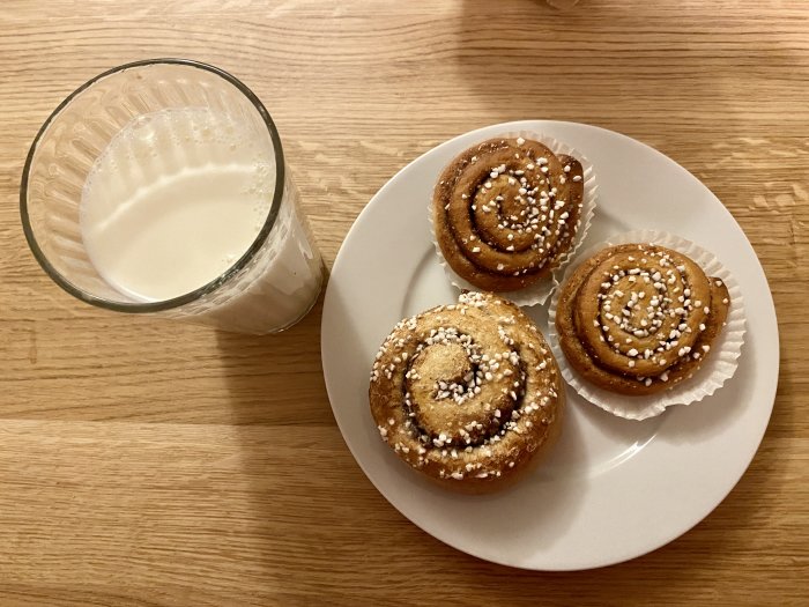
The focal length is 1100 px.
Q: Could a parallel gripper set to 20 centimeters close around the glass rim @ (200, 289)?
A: yes
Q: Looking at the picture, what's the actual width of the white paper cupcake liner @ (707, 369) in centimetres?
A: about 7.7 centimeters
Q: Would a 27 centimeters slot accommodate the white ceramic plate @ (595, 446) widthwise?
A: yes
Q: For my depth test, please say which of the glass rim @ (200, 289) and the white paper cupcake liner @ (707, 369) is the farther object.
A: the white paper cupcake liner
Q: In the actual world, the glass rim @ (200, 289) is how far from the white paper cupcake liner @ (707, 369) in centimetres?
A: about 20.6 centimeters
